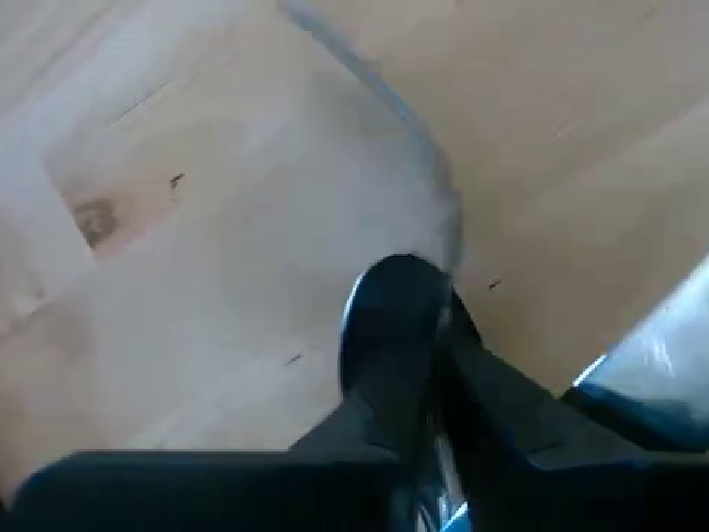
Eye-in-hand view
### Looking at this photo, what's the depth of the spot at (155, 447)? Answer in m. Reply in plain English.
The depth of the spot at (155, 447) is 0.142 m.

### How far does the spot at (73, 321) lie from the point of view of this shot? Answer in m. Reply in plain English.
The spot at (73, 321) sits 0.144 m from the camera.

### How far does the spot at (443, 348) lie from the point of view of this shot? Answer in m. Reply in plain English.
The camera is separated from the spot at (443, 348) by 0.094 m.

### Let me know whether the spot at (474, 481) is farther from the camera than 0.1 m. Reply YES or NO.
NO

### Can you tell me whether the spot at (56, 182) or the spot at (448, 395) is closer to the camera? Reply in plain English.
In this photo, of the spot at (56, 182) and the spot at (448, 395), the one closer to the camera is the spot at (448, 395).

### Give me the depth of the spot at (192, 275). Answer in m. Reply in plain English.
The z-distance from the camera to the spot at (192, 275) is 0.131 m.

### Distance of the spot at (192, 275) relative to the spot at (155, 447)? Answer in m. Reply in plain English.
A straight line from the spot at (155, 447) to the spot at (192, 275) would be 0.053 m long.

